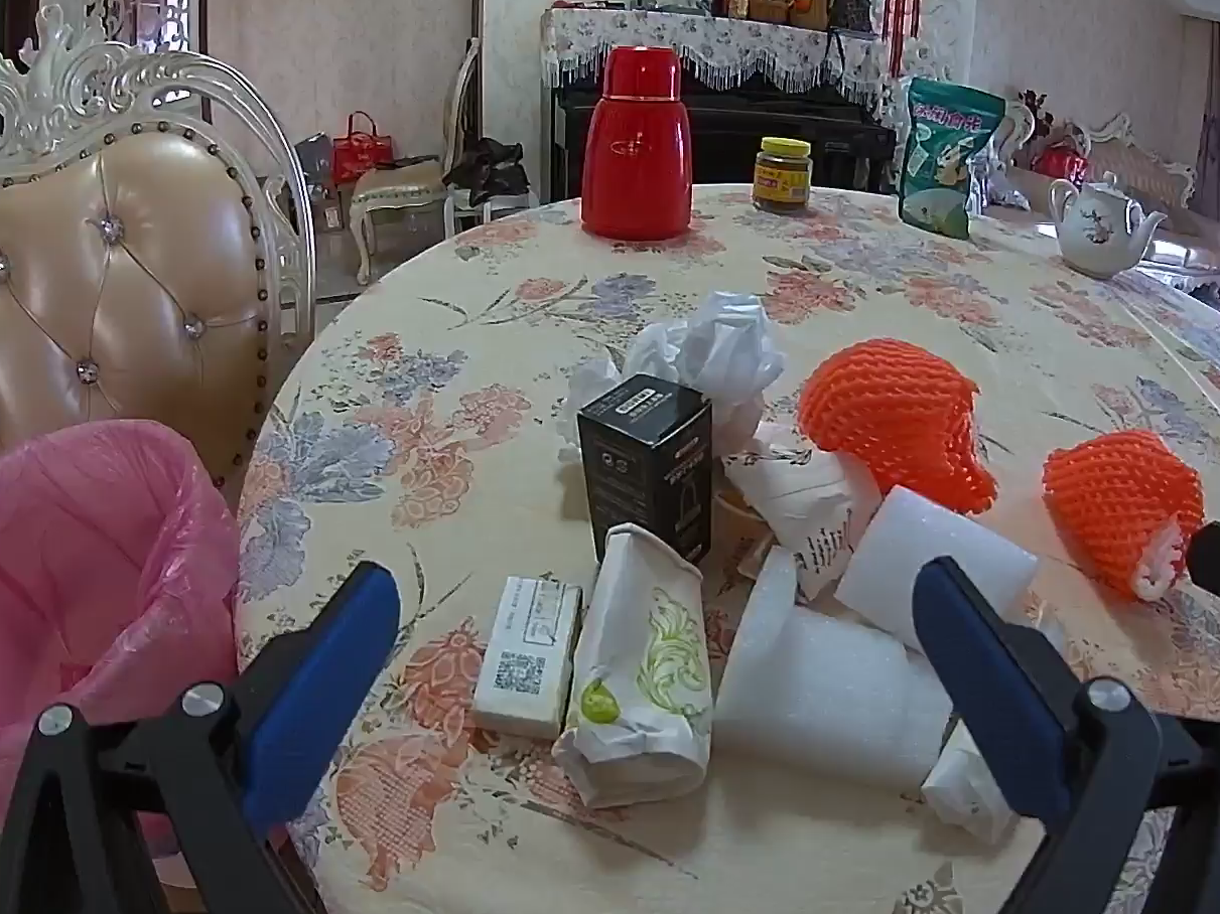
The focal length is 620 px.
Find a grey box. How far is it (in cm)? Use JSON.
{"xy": [646, 433], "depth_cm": 22.7}
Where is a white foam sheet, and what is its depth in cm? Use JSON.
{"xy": [830, 697], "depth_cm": 18.2}
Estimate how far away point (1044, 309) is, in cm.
63.6
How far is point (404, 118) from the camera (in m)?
3.441
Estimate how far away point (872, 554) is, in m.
0.217
